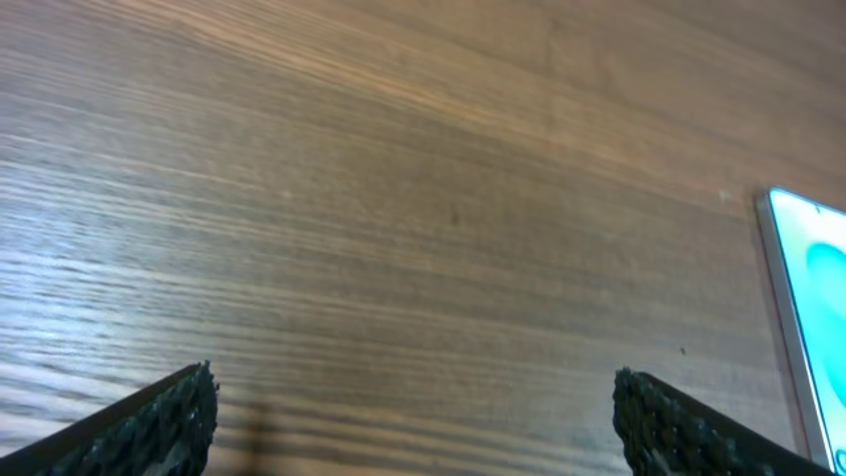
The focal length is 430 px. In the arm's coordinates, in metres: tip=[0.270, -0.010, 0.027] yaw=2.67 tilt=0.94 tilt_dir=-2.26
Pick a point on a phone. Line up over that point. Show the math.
Phone: pixel (803, 225)
Spot straight below the gripper: (380, 406)
Gap right in the picture: about 0.220 m
Gap up in the picture: about 0.095 m
Picture right, in the arm's axes = (cos(yaw), sin(yaw)) = (cos(2.67), sin(2.67)) = (-0.891, 0.454)
Picture up, in the arm's axes = (-sin(yaw), cos(yaw)) = (-0.454, -0.891)
Move = gap right * picture right + gap up * picture up = 0.220 * (-0.891, 0.454) + 0.095 * (-0.454, -0.891) = (-0.239, 0.015) m
Target = tip + move = (0.270, -0.010) + (-0.239, 0.015) = (0.031, 0.005) m
Length of the move = sqrt((-0.239)^2 + 0.015^2) = 0.239 m
Lined up already (within 0.02 m)? 0.239 >= 0.02, so no
